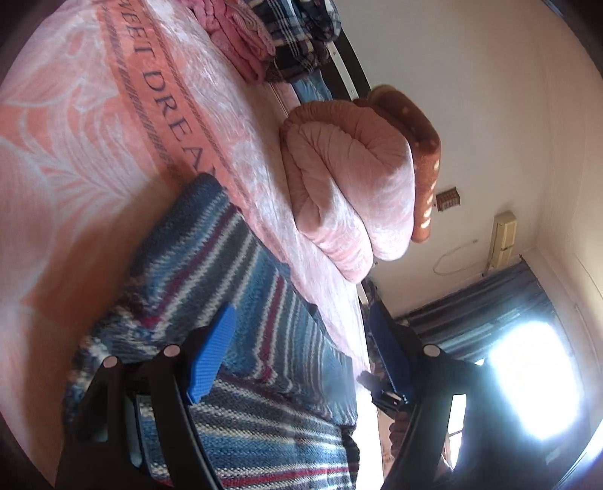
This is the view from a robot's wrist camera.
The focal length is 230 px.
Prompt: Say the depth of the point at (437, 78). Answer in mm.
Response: Roughly 1192 millimetres

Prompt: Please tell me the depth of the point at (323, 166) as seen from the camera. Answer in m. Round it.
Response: Roughly 0.57 metres

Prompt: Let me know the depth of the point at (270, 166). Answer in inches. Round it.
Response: Roughly 20 inches

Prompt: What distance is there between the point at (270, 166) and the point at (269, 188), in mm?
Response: Roughly 83 millimetres

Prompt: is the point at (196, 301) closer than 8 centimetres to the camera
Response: Nope

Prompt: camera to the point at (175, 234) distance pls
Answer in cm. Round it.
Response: Roughly 16 centimetres

